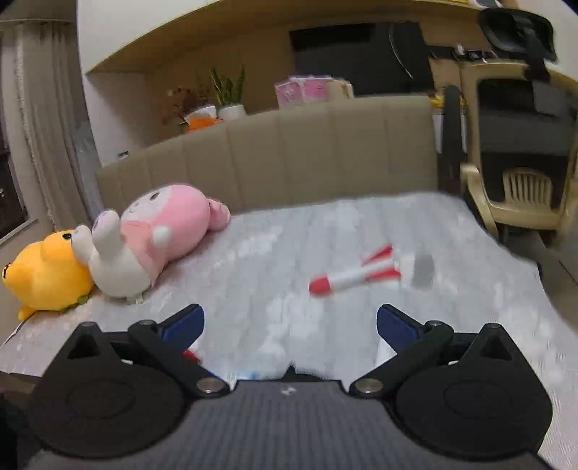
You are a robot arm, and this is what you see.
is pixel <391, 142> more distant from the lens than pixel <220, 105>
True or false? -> false
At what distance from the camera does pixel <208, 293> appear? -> roughly 55.9cm
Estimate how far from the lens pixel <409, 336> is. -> roughly 9.4cm
